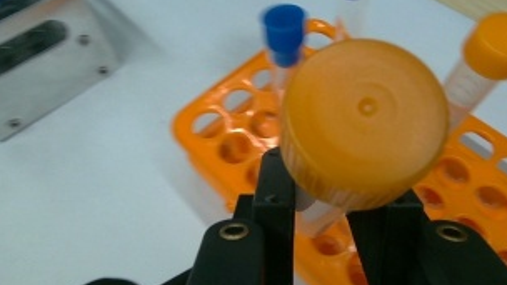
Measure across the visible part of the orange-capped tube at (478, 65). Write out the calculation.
True size: about 1.6 cm
Endpoints: (462, 48), (496, 83)
Size in the image = sqrt((496 - 462)^2 + (83 - 48)^2) = 49 px
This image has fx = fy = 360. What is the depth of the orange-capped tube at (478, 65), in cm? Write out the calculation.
Distance = focal length * true size / size in the image = 360 * 1.6 / 49 = 11.8 cm
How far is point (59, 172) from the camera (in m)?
0.244
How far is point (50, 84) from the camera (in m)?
0.256
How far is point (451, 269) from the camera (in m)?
0.061
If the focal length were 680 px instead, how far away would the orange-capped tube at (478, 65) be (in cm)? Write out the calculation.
Distance = focal length * true size / size in the image = 680 * 1.6 / 49 = 22.2 cm
